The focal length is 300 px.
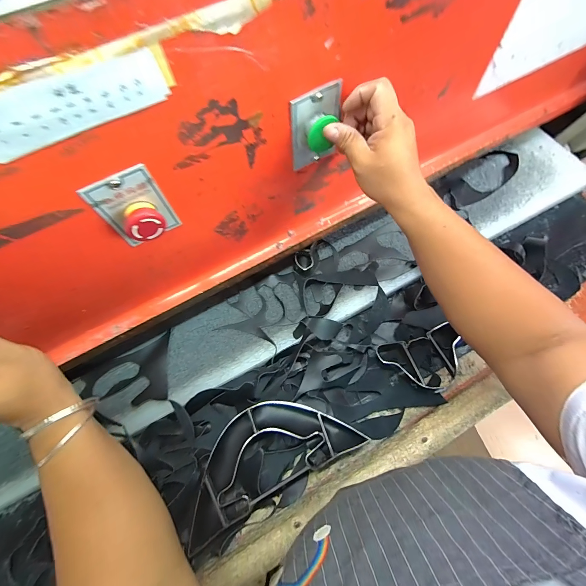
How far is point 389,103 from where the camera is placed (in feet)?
0.915

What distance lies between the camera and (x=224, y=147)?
0.299m

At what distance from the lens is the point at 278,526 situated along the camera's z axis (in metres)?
0.385

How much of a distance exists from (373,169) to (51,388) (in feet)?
1.203

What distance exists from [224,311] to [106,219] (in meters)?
0.254

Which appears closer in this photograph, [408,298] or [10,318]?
[10,318]

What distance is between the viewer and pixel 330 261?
0.545 metres

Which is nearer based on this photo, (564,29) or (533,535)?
(533,535)

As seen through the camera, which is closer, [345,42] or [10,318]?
[345,42]

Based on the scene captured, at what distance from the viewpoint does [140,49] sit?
204 millimetres

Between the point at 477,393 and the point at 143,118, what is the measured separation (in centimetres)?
51.7

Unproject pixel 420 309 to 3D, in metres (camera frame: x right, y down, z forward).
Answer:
(0.213, 0.028, 0.503)

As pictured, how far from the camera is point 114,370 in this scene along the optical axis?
47.9cm

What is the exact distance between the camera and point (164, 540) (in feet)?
0.945

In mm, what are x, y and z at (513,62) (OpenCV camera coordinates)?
(306, -320, 416)

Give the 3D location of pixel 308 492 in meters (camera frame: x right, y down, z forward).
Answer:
(0.021, 0.276, 0.416)

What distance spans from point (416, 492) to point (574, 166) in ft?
2.336

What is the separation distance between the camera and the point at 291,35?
0.246m

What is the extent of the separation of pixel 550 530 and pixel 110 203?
41.8 cm

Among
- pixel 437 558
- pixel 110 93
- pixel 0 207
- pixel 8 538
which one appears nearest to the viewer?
pixel 437 558

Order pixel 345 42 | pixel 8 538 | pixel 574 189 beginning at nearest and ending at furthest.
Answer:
pixel 345 42 → pixel 8 538 → pixel 574 189

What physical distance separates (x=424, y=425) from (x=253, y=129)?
435 millimetres

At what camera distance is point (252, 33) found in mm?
229
